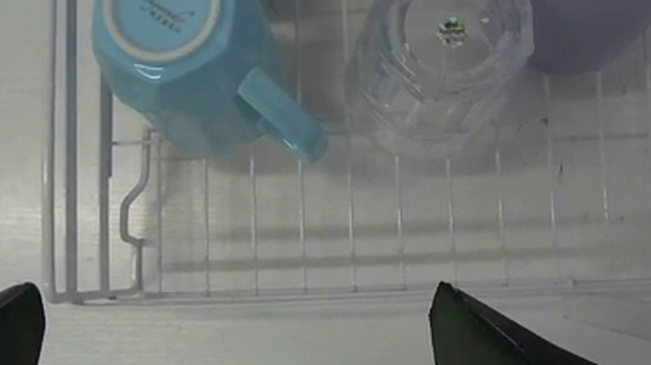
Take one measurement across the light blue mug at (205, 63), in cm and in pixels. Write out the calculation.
Real span ~ 7.0 cm
Opposite edges: (125, 103), (270, 32)
Span in the image = sqrt((270 - 125)**2 + (103 - 32)**2) = 161 px
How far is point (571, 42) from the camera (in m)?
0.32
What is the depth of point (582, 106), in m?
0.40
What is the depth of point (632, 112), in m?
0.40
